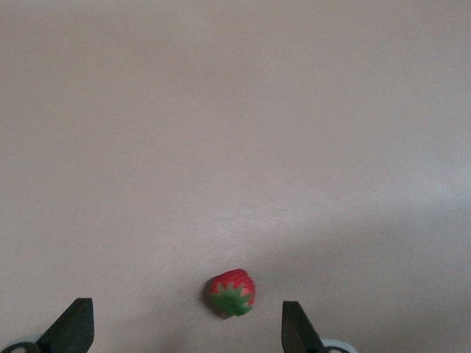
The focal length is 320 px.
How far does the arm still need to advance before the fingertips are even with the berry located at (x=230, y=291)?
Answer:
0.051 meters.
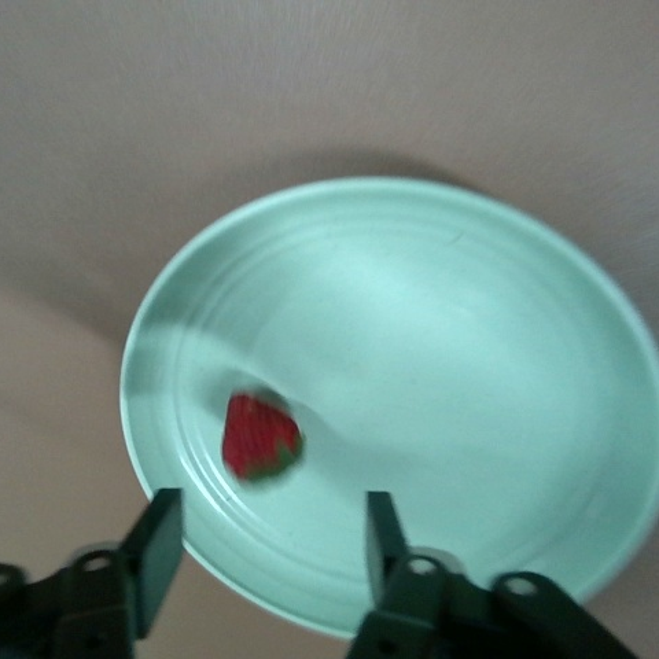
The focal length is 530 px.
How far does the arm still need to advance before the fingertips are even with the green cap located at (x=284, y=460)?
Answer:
0.049 meters.
